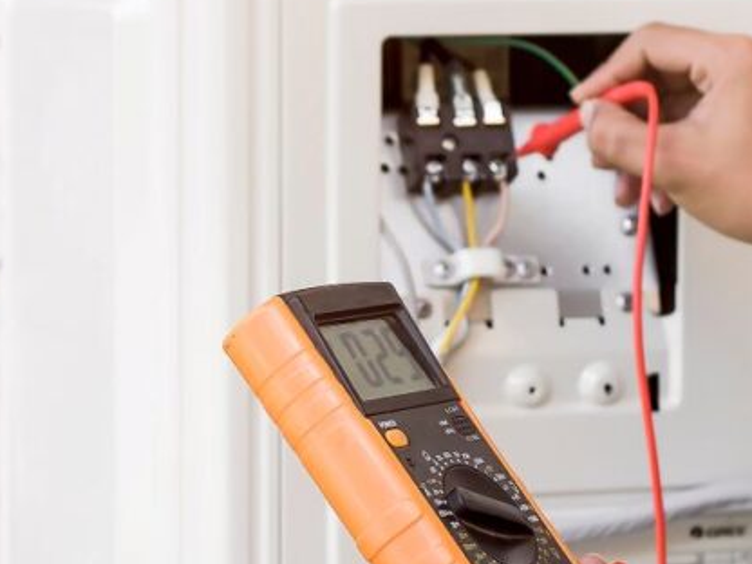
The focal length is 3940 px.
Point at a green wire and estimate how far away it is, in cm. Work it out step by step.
Position in the image: (532, 53)
Edges: (467, 38), (579, 76)
Apparent size = √((579 − 467)² + (76 − 38)²) = 118 px
Physical size ≈ 4.6 cm
Depth = focal length × physical size ÷ apparent size = 3940 × 4.6 ÷ 118 = 153.6 cm
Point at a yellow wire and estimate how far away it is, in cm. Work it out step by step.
Position in the image: (469, 288)
Edges: (449, 349), (469, 183)
Apparent size = √((469 − 449)² + (349 − 183)²) = 167 px
Physical size ≈ 6.5 cm
Depth = focal length × physical size ÷ apparent size = 3940 × 6.5 ÷ 167 = 153.4 cm
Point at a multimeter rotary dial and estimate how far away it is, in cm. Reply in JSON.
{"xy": [490, 516], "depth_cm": 137.4}
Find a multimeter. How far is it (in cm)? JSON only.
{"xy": [425, 494], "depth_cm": 137.6}
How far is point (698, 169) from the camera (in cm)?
150.0
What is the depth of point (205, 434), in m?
1.509
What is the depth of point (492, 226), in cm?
153.1
